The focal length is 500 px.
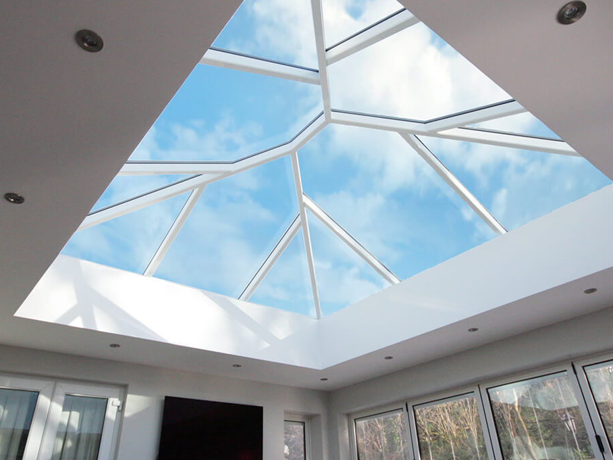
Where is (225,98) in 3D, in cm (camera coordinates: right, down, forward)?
(-65, -106, 399)

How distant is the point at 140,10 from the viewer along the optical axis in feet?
6.24

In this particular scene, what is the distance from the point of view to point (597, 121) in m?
2.63

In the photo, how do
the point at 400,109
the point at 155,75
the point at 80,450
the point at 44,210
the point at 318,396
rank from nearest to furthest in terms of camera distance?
1. the point at 155,75
2. the point at 44,210
3. the point at 400,109
4. the point at 80,450
5. the point at 318,396

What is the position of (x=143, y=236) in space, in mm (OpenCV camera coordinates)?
(-1689, 55, 5212)

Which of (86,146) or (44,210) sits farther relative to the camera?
(44,210)

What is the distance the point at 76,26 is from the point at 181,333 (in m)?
4.10

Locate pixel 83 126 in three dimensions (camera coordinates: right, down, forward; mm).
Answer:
(-1105, -515, 2469)

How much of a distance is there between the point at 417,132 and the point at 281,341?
3314 mm

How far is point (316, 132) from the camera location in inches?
181

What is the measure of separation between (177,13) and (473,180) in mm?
3422

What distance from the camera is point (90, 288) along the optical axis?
5073 mm

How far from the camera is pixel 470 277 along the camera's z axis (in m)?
5.10

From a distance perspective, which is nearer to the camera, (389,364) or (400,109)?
(400,109)

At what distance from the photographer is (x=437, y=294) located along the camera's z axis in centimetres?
538

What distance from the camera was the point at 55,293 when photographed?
4.83 meters

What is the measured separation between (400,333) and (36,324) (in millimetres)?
3730

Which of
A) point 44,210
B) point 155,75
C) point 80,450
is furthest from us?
point 80,450

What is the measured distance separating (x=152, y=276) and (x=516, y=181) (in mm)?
3883

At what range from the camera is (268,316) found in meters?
6.37

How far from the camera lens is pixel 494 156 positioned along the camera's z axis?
4361mm

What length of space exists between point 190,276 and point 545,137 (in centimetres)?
394
